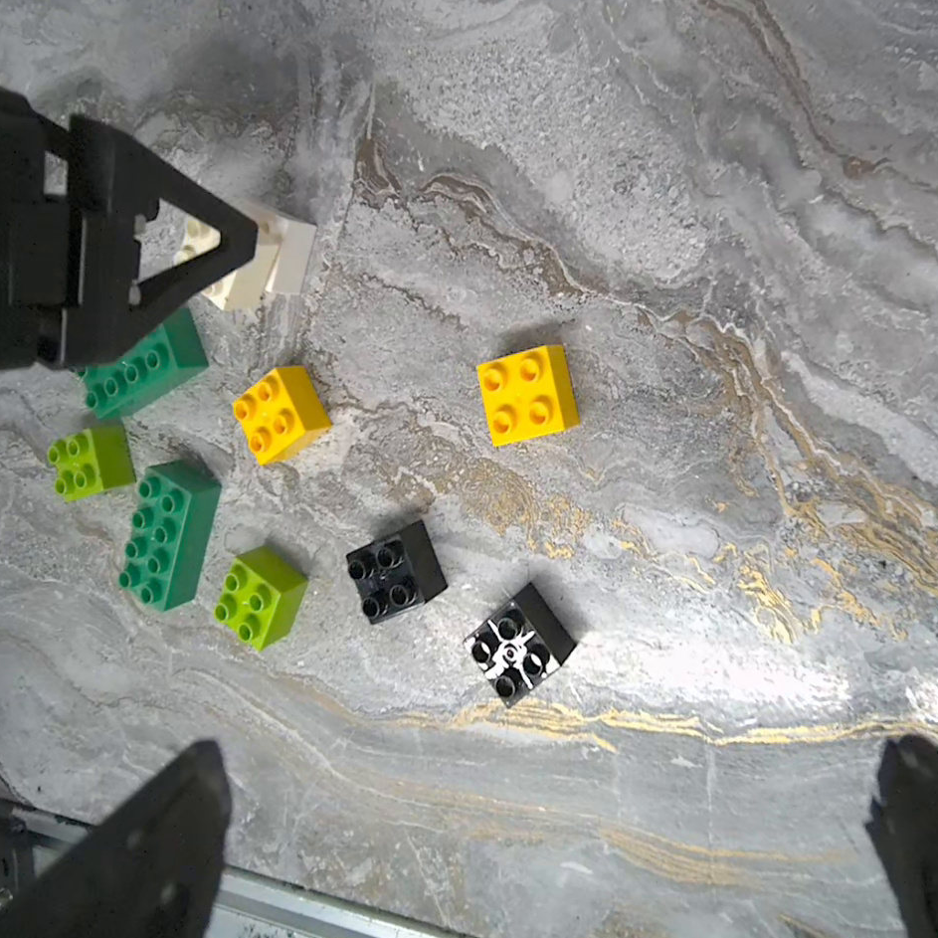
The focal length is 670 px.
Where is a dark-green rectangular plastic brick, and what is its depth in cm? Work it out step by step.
Location: (166, 359)
Endpoints: (87, 406), (198, 334)
Span in the image = sqrt((198 - 87)**2 + (406 - 334)**2) = 132 px
Physical span ~ 6.7 cm
Distance = focal length * physical span / span in the image = 670 * 6.7 / 132 = 34.0 cm
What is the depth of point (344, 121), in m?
0.31
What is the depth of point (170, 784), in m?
0.08
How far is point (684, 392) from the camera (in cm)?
26.1
